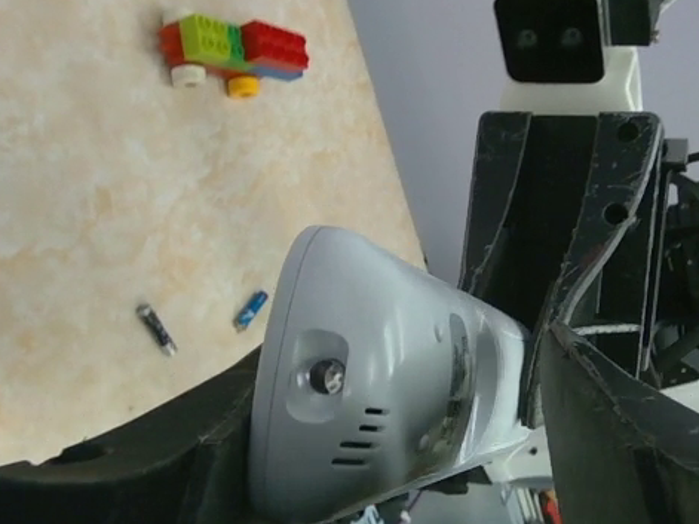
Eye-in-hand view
The 3D distance between the black battery near (156, 330) and the remote control near (365, 330) comes to 43.2 cm.
The 3D distance between the point at (428, 254) and the blue battery near (251, 310) comes to 38.7 cm.
The 3D distance between the point at (209, 400) and the point at (395, 324) comes to 3.0 cm.
